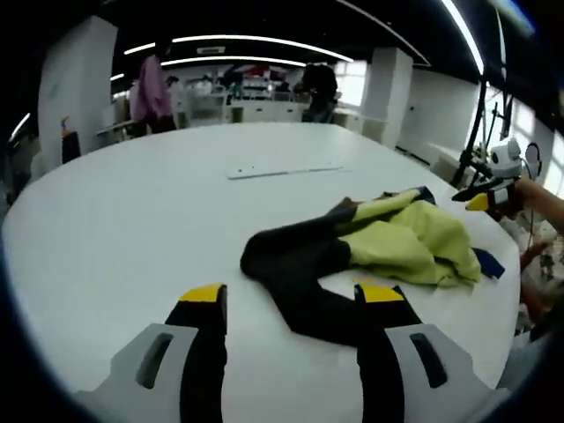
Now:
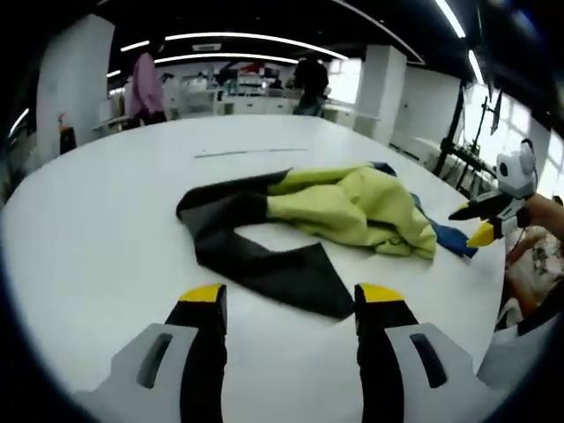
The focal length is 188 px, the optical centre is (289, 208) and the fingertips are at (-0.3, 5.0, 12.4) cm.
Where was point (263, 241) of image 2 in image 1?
[346, 292]
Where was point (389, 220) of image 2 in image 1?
[449, 257]
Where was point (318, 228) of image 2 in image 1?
[394, 271]
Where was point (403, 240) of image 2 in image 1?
[455, 272]
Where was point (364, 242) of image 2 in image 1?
[432, 281]
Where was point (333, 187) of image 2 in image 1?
[402, 227]
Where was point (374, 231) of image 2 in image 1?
[437, 267]
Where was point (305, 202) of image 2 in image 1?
[381, 246]
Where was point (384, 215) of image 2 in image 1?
[445, 253]
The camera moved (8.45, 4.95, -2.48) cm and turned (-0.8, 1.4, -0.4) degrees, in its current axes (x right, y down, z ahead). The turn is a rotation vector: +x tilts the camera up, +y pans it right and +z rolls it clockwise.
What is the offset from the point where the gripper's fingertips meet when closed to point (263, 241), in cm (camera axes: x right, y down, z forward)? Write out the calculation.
Same point in image 1: (346, 292)
Lens distortion: too large to triangulate
Estimated depth ~ 20.4 cm
Right of the camera = (x - centre x) * depth / focal length = (263 - 289) * 20.4 / 188 = -2.8 cm
Down from the camera = (y - centre y) * depth / focal length = (241 - 208) * 20.4 / 188 = 3.6 cm
From the fingertips = (right, down, depth) - fingertips = (-2.8, 3.6, 20.4) - (-0.3, 5.0, 12.4) = (-2.5, -1.4, 8.0) cm
Between the fingers? no
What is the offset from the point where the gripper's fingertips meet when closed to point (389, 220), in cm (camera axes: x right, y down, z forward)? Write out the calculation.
Same point in image 1: (449, 257)
Lens distortion: too large to triangulate
Estimated depth ~ 20.3 cm
Right of the camera ~ 12.0 cm
Down from the camera ~ 1.5 cm
From the fingertips = (right, down, depth) - fingertips = (12.0, 1.5, 20.3) - (-0.3, 5.0, 12.4) = (12.3, -3.5, 7.9) cm
Between the fingers? no
